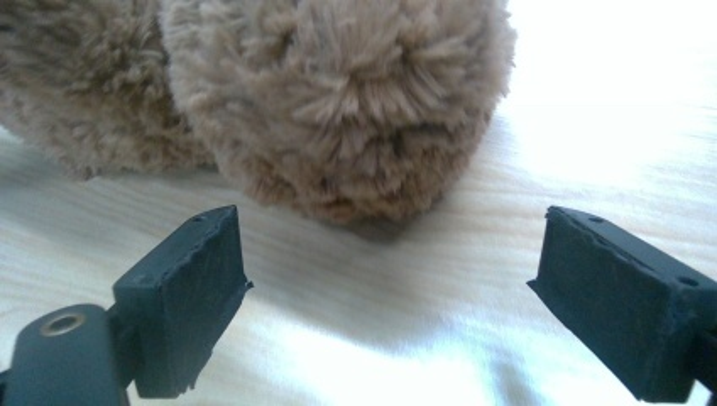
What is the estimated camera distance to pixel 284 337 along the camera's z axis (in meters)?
0.13

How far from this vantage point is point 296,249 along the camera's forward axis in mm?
157

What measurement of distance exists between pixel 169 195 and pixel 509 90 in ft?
0.66

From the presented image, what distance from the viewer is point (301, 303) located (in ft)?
0.46

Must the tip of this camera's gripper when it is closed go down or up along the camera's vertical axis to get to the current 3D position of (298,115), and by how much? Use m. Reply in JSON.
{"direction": "up", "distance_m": 0.030}

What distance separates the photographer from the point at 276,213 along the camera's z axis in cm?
17.3

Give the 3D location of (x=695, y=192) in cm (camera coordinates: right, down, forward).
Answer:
(14.2, -0.4, 15.3)

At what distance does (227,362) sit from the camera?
12.6 centimetres

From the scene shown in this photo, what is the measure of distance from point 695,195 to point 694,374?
12.8 cm

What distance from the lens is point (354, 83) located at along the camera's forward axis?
0.09 meters

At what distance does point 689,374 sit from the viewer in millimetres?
63

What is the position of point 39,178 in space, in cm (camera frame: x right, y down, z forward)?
(-18.7, -1.4, 21.4)

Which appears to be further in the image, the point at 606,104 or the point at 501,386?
the point at 606,104

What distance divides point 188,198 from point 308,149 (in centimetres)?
11.1

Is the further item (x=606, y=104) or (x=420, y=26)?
(x=606, y=104)

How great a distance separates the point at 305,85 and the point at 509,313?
10.1 centimetres

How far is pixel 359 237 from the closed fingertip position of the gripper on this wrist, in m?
0.05

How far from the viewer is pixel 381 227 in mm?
159

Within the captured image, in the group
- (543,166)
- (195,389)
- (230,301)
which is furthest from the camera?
(543,166)

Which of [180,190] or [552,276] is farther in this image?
[180,190]

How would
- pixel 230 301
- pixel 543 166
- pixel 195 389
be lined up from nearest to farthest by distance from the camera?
1. pixel 230 301
2. pixel 195 389
3. pixel 543 166

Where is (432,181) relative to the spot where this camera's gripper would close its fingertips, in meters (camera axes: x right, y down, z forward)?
(0.016, -0.013, 0.011)

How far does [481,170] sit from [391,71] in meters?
0.10

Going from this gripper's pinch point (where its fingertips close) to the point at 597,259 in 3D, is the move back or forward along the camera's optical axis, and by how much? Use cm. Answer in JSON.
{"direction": "back", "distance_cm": 3.8}

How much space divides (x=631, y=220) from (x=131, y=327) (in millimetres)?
172

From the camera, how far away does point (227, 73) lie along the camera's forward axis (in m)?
0.10

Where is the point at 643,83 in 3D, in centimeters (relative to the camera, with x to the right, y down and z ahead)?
(16.5, -6.9, 21.0)
